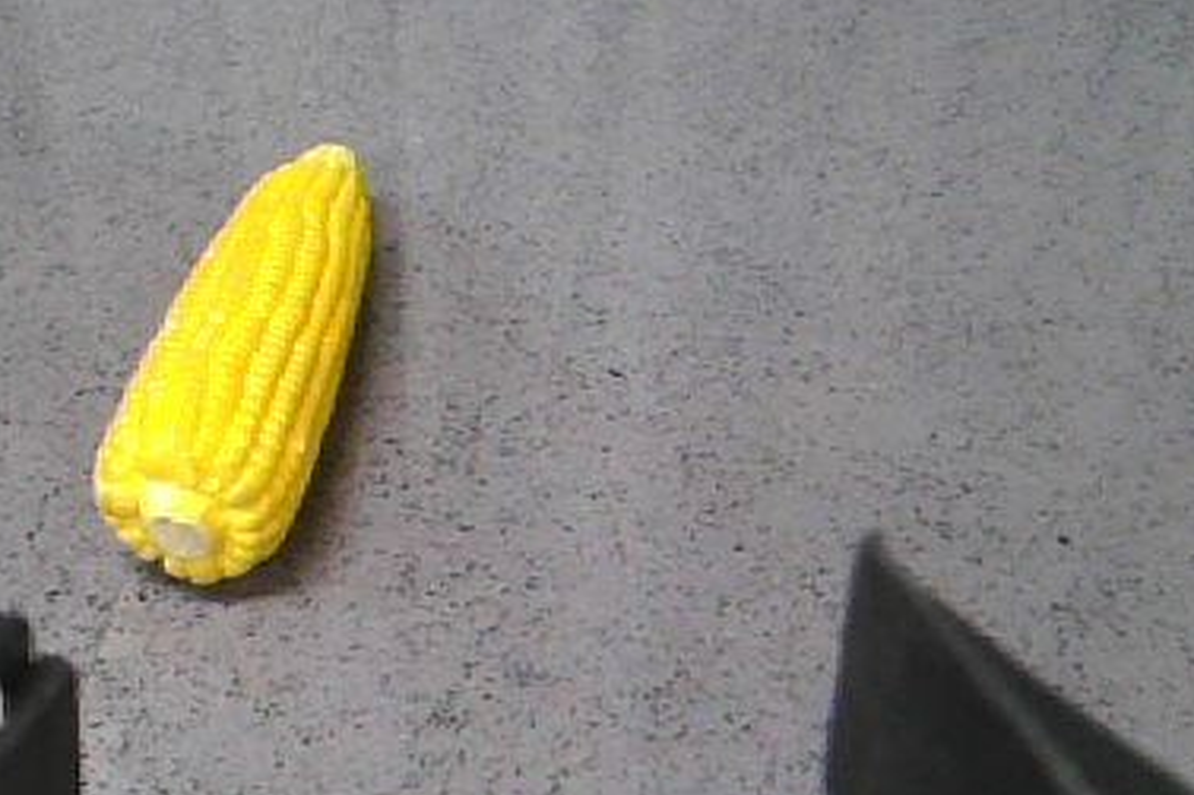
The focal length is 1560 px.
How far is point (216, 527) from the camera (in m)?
0.369
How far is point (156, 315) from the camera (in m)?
0.484
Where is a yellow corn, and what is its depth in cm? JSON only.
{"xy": [204, 467], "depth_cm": 36.5}
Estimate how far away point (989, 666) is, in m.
0.097
